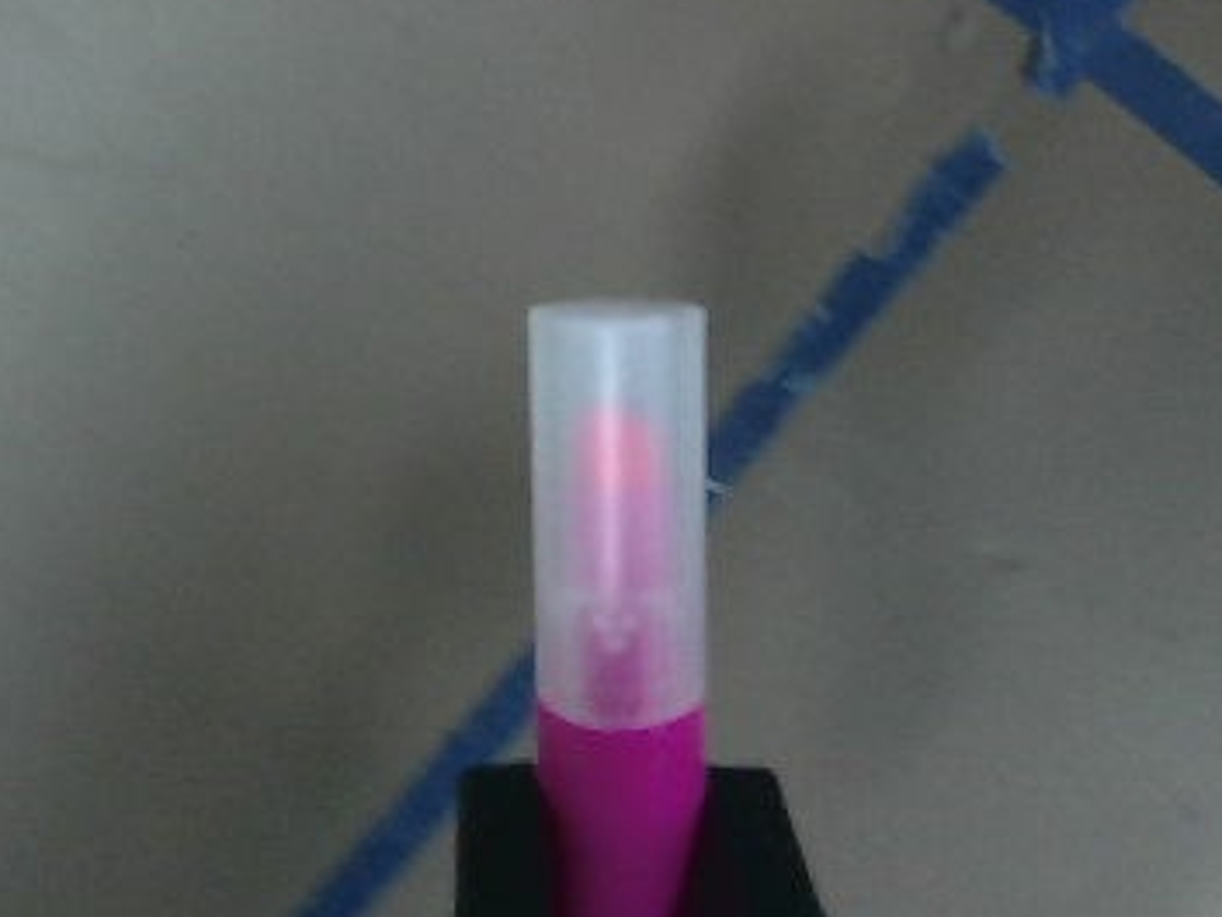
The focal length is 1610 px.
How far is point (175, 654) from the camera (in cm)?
25.7
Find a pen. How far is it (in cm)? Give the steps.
Position in the image: (616, 366)
Opposite edges: (540, 709), (704, 708)
Size in the image = √((704 - 540)² + (709 - 708)²) = 164 px
True size ≈ 1.4 cm
Depth = focal length × true size / size in the image = 1610 × 1.4 / 164 = 13.7 cm
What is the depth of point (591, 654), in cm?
14.0
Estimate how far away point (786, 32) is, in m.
0.24
